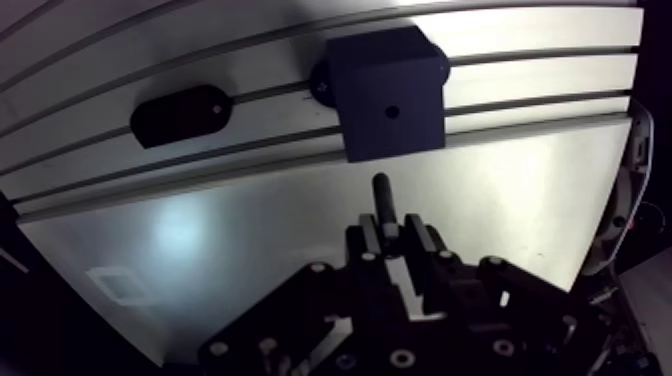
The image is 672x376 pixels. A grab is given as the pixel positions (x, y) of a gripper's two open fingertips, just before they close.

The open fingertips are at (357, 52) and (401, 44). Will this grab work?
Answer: No

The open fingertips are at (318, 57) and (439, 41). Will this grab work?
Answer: Yes

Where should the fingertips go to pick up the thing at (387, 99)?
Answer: [[318, 56], [441, 45]]

